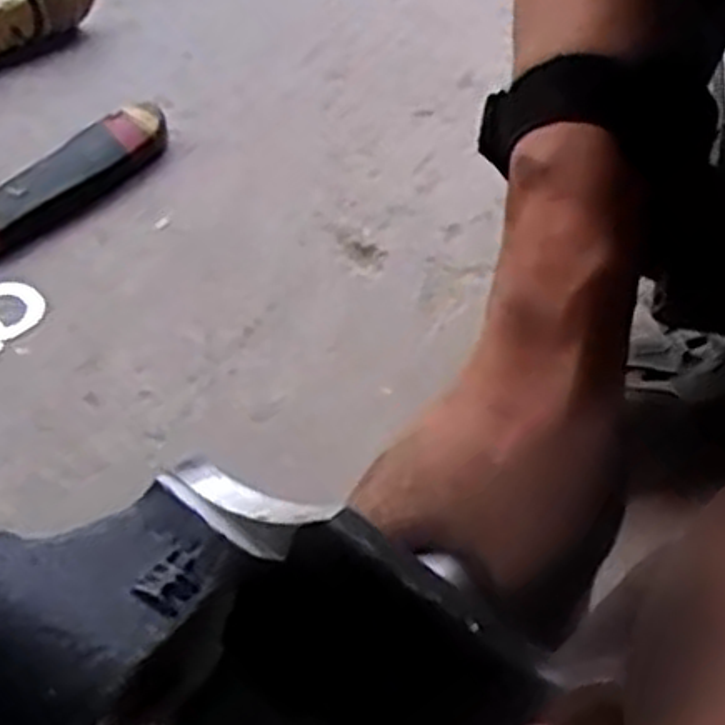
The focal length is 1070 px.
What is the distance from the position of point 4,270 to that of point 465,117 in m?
0.280

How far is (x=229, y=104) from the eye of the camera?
26.88 inches

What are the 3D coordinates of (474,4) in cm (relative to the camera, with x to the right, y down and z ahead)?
(7.9, -24.6, 74.6)

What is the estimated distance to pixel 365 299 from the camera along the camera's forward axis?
55.8 centimetres

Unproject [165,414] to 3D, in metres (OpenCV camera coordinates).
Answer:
(-0.089, 0.025, 0.510)

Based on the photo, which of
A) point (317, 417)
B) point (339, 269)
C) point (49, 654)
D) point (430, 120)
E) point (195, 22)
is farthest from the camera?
point (195, 22)

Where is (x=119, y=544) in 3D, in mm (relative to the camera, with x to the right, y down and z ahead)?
(-51, 39, 232)

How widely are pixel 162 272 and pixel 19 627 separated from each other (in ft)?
1.272

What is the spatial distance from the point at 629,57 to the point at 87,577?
0.209 meters

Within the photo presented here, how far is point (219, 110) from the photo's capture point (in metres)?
0.677

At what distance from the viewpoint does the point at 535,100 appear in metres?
0.318

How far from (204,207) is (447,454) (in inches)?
13.89

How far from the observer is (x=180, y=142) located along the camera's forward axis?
25.68 inches

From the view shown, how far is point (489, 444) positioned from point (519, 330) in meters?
0.034

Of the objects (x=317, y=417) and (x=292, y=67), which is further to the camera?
(x=292, y=67)

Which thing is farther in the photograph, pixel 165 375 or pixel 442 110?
pixel 442 110

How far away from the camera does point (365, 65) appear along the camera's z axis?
711 millimetres

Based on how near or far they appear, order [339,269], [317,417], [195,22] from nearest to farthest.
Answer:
[317,417] < [339,269] < [195,22]

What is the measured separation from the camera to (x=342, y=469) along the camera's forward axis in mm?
485

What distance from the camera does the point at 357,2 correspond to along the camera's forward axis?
0.765 meters

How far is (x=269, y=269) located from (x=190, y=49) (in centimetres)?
22.7

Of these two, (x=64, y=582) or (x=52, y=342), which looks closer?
(x=64, y=582)

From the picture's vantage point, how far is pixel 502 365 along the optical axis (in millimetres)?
304
